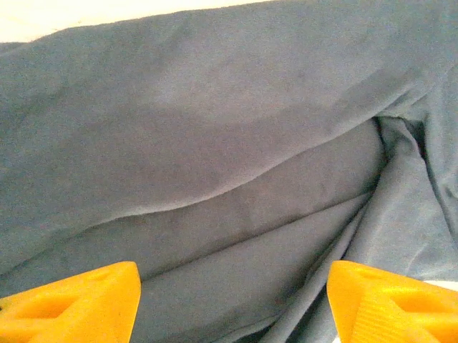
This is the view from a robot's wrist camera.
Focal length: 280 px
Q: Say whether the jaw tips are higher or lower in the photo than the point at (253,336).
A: higher
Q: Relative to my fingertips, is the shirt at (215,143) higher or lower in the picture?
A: higher
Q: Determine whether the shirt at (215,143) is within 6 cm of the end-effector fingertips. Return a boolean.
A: false
